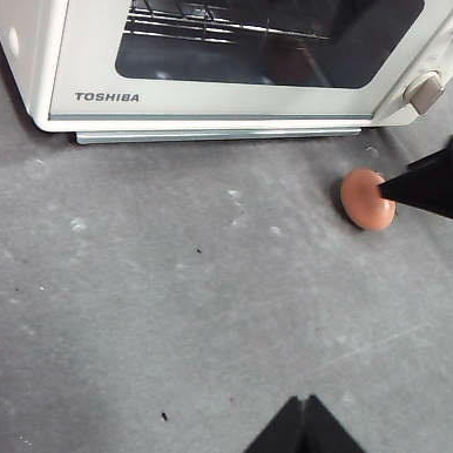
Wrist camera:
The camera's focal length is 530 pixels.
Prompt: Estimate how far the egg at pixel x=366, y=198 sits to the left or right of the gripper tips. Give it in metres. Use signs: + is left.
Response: -0.052

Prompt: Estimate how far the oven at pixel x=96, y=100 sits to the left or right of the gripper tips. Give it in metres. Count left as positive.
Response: 0.133

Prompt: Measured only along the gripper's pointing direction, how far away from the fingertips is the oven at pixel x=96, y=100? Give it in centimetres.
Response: 25.3

